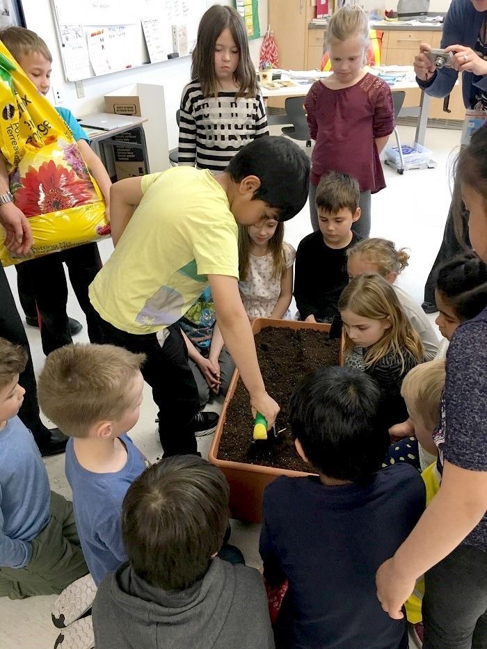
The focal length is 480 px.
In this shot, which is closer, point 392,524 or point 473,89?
point 392,524

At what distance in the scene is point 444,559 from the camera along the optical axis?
95cm

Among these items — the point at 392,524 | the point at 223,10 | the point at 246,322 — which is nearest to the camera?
the point at 392,524

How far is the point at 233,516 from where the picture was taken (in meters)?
1.57

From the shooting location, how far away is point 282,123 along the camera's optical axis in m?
4.57

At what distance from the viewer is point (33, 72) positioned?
178 centimetres

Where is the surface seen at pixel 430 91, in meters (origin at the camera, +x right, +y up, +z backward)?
(0.94, 1.18, -2.43)

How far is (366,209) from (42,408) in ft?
6.31

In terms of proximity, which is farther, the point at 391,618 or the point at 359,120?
the point at 359,120

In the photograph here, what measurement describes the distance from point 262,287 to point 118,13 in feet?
10.5

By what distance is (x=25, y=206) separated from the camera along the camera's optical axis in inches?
67.6

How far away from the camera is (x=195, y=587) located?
0.84 m

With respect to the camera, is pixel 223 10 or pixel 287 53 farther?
pixel 287 53

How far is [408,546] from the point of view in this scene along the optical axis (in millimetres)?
788

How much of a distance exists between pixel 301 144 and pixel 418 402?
4830mm

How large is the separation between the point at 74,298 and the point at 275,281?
1378 millimetres

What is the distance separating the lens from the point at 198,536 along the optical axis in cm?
83

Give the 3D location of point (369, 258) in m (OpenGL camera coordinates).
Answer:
(0.50, 0.26, -1.91)

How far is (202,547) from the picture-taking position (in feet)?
2.76

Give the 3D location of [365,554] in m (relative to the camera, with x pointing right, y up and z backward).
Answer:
(0.23, -0.42, -0.89)

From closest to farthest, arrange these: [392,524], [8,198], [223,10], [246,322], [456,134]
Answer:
1. [392,524]
2. [246,322]
3. [8,198]
4. [223,10]
5. [456,134]

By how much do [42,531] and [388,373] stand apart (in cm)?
116

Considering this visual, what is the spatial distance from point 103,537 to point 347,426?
2.08 ft
